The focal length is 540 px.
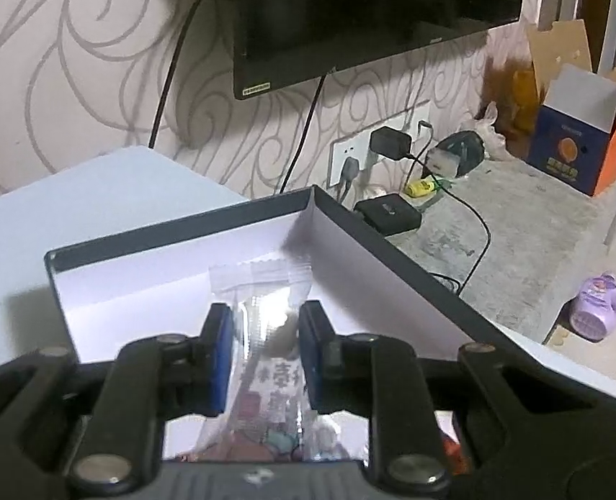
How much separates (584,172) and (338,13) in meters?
0.861

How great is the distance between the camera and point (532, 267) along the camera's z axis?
97.3 centimetres

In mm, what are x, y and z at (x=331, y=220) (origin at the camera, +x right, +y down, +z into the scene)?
(15, -18, 332)

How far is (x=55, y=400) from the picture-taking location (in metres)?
0.079

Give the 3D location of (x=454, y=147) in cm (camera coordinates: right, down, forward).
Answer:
(35.1, -23.7, 122.4)

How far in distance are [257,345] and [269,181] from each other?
702mm

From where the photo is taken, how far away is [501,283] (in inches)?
36.51

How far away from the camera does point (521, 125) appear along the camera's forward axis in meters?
1.376

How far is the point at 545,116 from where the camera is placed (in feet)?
4.037

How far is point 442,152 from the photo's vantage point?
1219mm

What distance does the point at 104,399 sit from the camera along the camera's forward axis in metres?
0.079

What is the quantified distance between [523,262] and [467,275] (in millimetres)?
139

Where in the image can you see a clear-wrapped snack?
[264, 319]

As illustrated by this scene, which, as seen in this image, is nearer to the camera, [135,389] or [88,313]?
[135,389]

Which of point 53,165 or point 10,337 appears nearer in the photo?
point 10,337

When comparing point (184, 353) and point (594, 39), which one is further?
point (594, 39)

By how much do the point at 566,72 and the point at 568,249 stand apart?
1.511 ft

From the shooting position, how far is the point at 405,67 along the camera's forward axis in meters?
1.003
